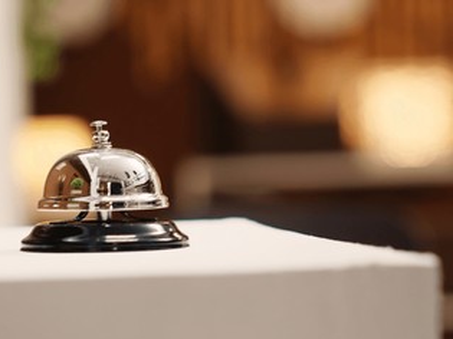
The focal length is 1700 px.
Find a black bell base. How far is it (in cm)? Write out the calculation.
Location: (104, 236)
Endpoints: (22, 240), (186, 236)
Size in the image = √((186 − 22)² + (240 − 236)²) = 164 px
Actual size ≈ 8.4 cm
Depth = focal length × actual size ÷ size in the image = 1700 × 8.4 ÷ 164 = 87.1 cm
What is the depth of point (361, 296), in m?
0.774
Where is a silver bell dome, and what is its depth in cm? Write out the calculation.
Location: (102, 180)
Endpoints: (46, 180), (158, 180)
Size in the image = 158 − 46 = 112 px
Actual size ≈ 5.8 cm
Depth = focal length × actual size ÷ size in the image = 1700 × 5.8 ÷ 112 = 88.0 cm
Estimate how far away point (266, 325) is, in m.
0.774
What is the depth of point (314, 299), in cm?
77.4
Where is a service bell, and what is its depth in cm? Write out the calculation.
Location: (102, 203)
Endpoints: (39, 201), (168, 204)
Size in the image = √((168 − 39)² + (204 − 201)²) = 129 px
Actual size ≈ 6.6 cm
Depth = focal length × actual size ÷ size in the image = 1700 × 6.6 ÷ 129 = 87.0 cm
